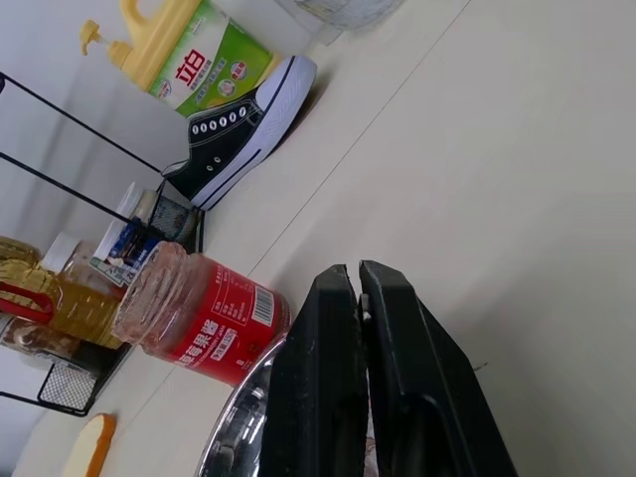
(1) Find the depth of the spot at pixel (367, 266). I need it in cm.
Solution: About 9.5 cm.
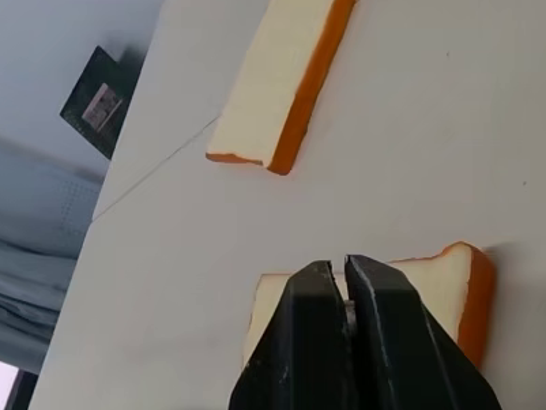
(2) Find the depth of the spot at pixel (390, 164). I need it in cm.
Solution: About 20.2 cm.
